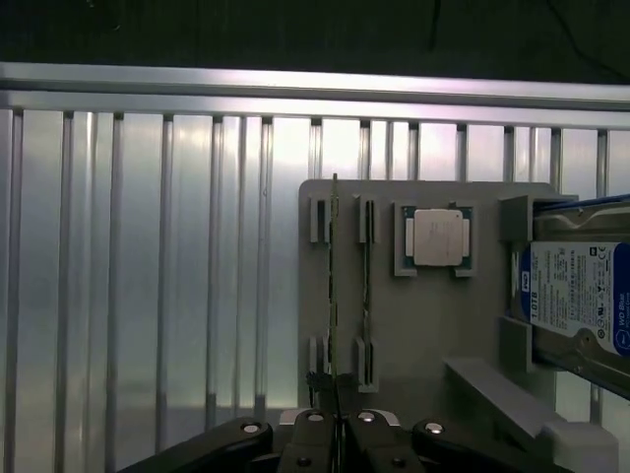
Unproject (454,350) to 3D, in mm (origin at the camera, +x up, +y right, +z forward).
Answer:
(-87, 112, 308)

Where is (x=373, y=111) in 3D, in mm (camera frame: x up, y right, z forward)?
(105, 48, 316)

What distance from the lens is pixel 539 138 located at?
31.9 centimetres

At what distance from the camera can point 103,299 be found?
30.9cm

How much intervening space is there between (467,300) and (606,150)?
0.175m

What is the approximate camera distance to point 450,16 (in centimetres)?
119.3

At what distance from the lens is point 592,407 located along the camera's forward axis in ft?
1.056

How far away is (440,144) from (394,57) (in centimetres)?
99.6

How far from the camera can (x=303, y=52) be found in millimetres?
1162

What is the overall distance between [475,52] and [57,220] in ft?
4.163

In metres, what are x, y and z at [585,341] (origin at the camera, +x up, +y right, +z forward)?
(-0.059, 0.159, 0.224)

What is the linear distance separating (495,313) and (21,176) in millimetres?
397

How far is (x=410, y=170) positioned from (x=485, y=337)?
0.482 feet

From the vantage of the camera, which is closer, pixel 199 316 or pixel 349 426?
pixel 349 426

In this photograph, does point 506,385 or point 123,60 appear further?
point 123,60

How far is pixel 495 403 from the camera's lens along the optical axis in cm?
22.9

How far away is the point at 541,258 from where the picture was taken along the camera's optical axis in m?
0.265

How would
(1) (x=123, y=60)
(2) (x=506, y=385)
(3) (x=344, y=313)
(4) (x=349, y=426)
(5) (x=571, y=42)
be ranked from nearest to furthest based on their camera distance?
(4) (x=349, y=426), (2) (x=506, y=385), (3) (x=344, y=313), (1) (x=123, y=60), (5) (x=571, y=42)

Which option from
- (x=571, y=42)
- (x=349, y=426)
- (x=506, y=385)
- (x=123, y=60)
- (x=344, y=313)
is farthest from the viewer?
(x=571, y=42)

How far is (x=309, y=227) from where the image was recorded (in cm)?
30.6

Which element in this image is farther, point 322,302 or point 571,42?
point 571,42

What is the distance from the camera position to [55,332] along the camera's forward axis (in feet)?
1.008

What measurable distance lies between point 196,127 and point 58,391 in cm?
23.9
